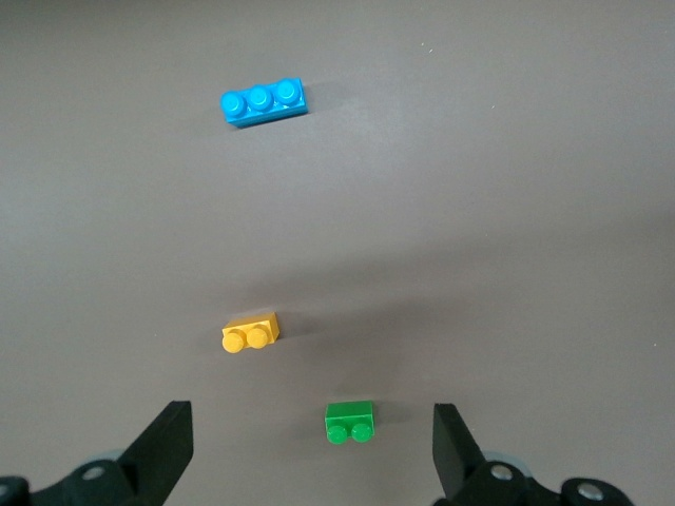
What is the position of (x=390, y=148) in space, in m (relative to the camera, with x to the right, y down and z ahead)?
(0.063, -0.137, 0.513)

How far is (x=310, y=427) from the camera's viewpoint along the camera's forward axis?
1.897ft

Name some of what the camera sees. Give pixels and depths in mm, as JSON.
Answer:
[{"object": "green two-stud brick", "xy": [350, 423], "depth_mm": 532}, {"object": "blue three-stud brick", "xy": [264, 102], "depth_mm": 459}, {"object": "yellow block", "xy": [251, 334], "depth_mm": 499}]

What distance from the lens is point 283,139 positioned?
51.4 cm

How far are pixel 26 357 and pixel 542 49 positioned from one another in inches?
31.39

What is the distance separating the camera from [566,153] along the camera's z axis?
0.51 m

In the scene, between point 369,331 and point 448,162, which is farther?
point 369,331

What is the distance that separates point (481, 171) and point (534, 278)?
15.8 centimetres

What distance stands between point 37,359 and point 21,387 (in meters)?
0.05

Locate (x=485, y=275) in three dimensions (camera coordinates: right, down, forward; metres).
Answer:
(0.190, 0.024, 0.535)

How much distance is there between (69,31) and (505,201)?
58.3cm

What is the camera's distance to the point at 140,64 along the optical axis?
1.653 feet

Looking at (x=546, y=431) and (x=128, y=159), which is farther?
(x=546, y=431)

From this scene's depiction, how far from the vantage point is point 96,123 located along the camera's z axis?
51.7 centimetres

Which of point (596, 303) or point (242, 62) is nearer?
point (242, 62)

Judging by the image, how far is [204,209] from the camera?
531 millimetres

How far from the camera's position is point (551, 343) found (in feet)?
1.80

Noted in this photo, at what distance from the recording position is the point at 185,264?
0.54 metres
